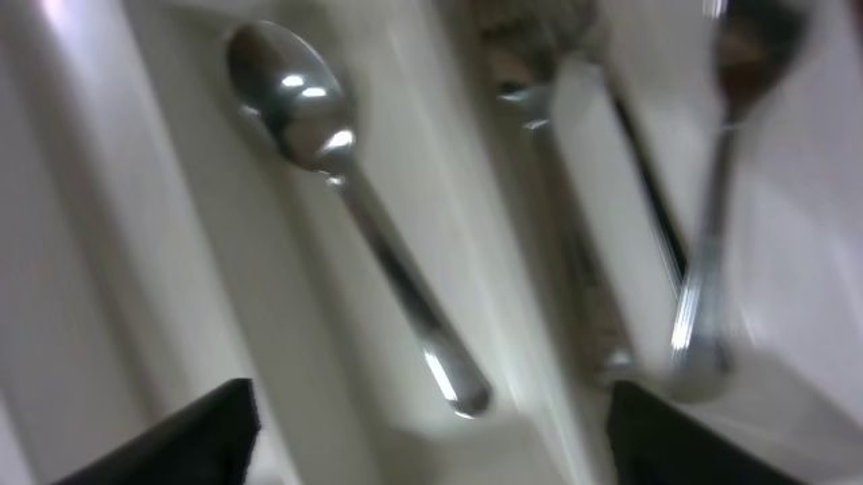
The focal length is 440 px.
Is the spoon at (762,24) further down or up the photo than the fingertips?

Up

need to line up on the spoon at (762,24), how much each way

Right: 10.2 cm / up: 7.6 cm

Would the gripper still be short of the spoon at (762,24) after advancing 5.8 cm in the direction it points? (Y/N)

Y

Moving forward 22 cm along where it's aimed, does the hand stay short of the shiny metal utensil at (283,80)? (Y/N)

N

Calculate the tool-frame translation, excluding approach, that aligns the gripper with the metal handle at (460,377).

Right: 1.5 cm / down: 6.9 cm

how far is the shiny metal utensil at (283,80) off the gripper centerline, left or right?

Left: 6.3 cm

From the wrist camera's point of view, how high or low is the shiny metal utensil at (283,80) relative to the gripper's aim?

Up: 5.6 cm

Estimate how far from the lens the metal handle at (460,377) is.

19.9 cm

